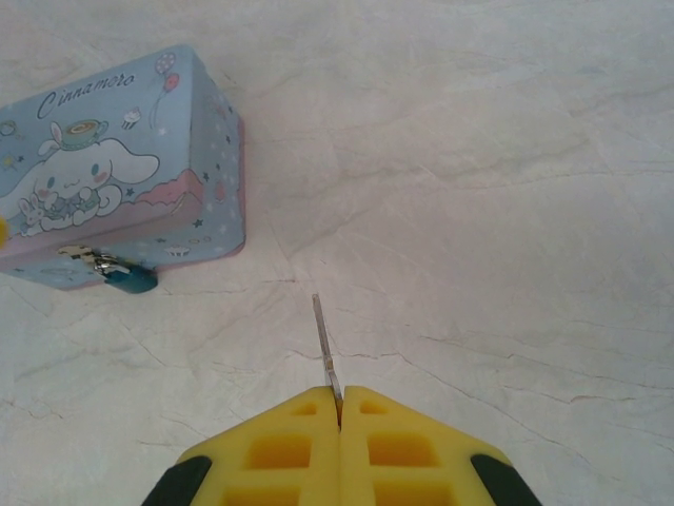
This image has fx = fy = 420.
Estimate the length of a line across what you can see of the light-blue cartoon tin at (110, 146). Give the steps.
True size ≈ 13.5 cm
Edges: (95, 75), (135, 264)
Size in the image = √((135 - 95)² + (264 - 75)²) = 193 px
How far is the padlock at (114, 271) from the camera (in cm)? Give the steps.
True size ≈ 6.6 cm
Edges: (58, 251), (153, 286)
Size in the image = √((153 - 58)² + (286 - 251)²) = 101 px
Distance from the camera = focal length · true size / size in the image = 420 · 6.6 / 101 = 27.4 cm
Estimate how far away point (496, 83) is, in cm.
28.1
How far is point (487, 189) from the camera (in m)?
0.258
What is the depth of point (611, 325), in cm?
21.5
